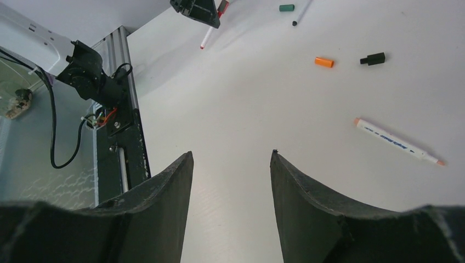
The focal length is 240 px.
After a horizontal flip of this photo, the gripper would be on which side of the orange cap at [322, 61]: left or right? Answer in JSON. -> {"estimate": "right"}
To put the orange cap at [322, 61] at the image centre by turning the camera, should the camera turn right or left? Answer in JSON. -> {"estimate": "right"}
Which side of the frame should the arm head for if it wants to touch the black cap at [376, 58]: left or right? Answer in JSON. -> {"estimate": "right"}
